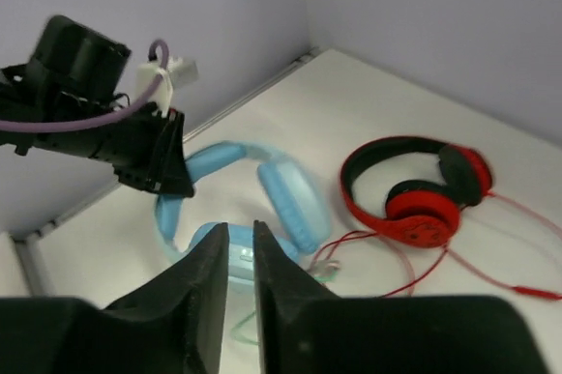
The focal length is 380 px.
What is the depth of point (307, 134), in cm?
67.2
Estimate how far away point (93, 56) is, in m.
0.325
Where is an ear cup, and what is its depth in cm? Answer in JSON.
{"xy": [466, 171], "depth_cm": 47.2}
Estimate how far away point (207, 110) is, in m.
0.808
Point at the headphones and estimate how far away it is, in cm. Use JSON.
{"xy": [423, 208], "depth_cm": 44.2}
